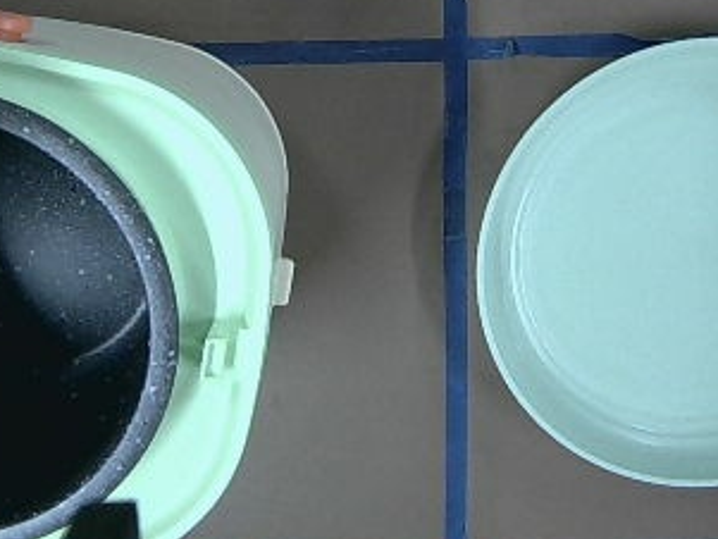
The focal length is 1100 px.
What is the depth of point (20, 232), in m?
0.440
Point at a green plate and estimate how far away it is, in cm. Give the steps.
Position in the image: (709, 234)
Endpoints: (707, 39), (707, 485)
Apparent size = 485 − 39 = 446 px
Physical size ≈ 20.3 cm
Distance from the camera = focal length × physical size / apparent size = 1100 × 20.3 / 446 = 50.1 cm
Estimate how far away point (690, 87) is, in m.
0.478
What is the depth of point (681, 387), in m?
0.503
